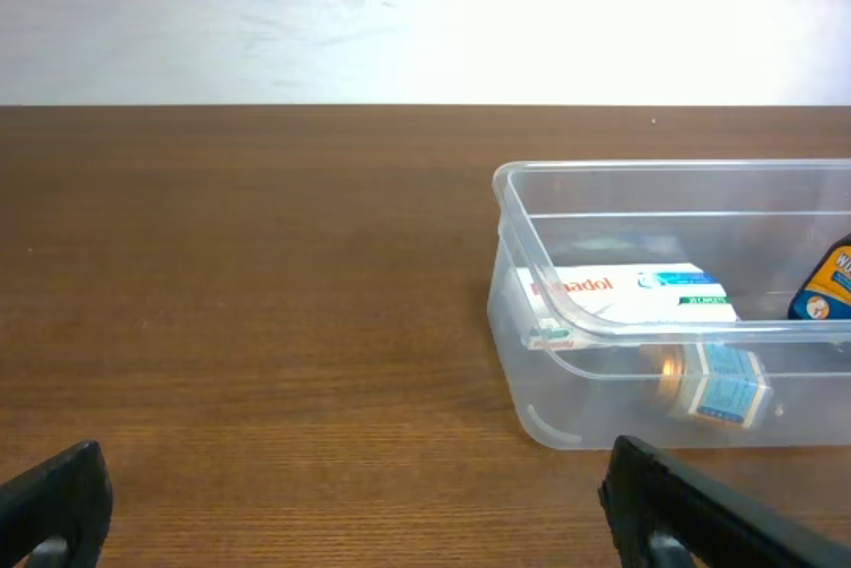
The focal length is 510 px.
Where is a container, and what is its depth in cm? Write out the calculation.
Position in the image: (747, 220)
Endpoints: (676, 161), (678, 445)
Size in pixels = √((678 - 676)² + (445 - 161)²) = 284 px
Actual size ≈ 15.7 cm
Distance = focal length · actual size / size in pixels = 510 · 15.7 / 284 = 28.2 cm
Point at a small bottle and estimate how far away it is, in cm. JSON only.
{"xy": [828, 298], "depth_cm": 29.0}
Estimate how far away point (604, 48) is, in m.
0.57
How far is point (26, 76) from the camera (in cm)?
56.7
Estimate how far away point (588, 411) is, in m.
0.24
